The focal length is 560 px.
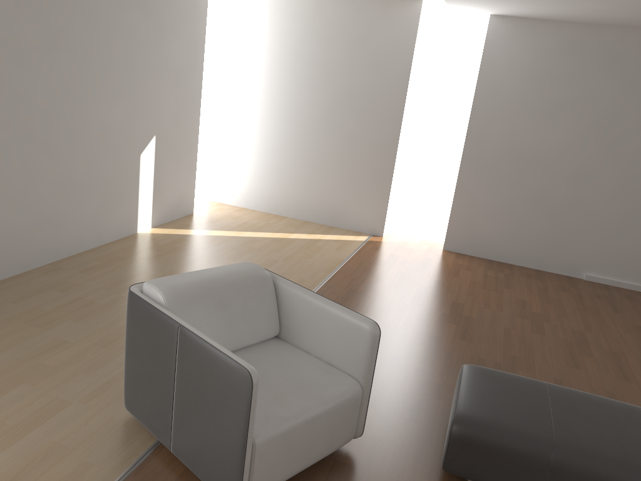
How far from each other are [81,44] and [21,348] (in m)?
2.37

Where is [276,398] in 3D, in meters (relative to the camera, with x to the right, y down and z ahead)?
(-0.18, 0.65, 2.30)

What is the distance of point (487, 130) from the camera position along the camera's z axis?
5.87m

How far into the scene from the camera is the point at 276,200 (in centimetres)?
681

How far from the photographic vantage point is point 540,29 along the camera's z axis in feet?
18.1

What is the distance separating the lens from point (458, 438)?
241cm

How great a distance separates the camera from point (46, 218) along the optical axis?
4252mm

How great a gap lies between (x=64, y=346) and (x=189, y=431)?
1359 mm

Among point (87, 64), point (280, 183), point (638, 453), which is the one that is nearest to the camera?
point (638, 453)

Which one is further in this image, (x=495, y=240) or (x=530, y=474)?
(x=495, y=240)

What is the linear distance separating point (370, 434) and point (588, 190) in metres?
4.12

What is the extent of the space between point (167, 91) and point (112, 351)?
10.00ft

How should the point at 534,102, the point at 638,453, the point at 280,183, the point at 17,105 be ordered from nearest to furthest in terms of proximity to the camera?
1. the point at 638,453
2. the point at 17,105
3. the point at 534,102
4. the point at 280,183

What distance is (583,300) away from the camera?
524cm

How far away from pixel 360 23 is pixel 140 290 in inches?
178

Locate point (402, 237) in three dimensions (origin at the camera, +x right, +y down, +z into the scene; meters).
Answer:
(0.97, -0.04, 6.61)

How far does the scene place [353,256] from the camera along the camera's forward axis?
18.4 feet

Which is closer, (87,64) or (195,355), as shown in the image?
(195,355)

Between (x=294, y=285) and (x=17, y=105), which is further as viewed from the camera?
(x=17, y=105)

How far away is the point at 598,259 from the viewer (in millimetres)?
5822

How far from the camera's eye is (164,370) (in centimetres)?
233

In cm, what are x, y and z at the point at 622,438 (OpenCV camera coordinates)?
(131, 86, 241)

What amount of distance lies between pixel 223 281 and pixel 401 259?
11.0ft
